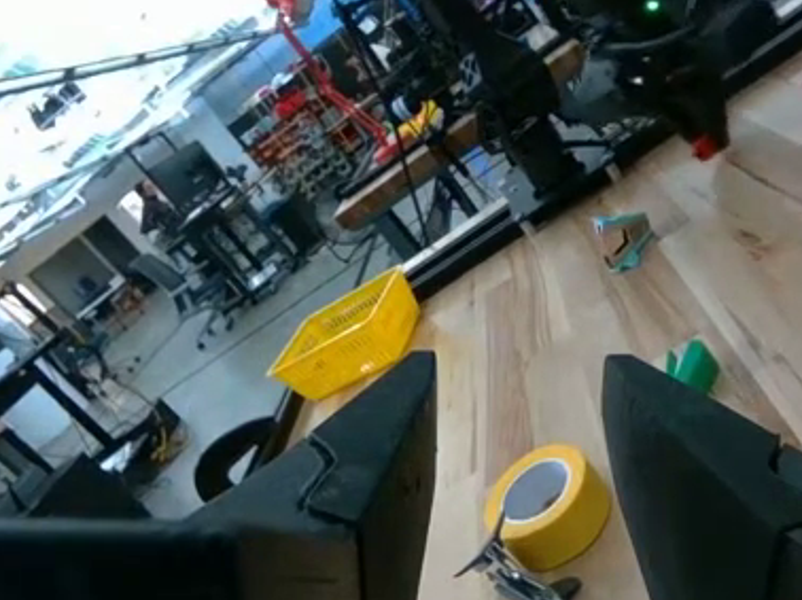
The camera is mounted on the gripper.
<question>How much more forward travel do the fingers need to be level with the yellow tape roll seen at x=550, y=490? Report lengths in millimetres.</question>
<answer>approx. 196 mm</answer>
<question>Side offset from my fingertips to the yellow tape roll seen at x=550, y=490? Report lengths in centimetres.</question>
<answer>right: 3.1 cm</answer>
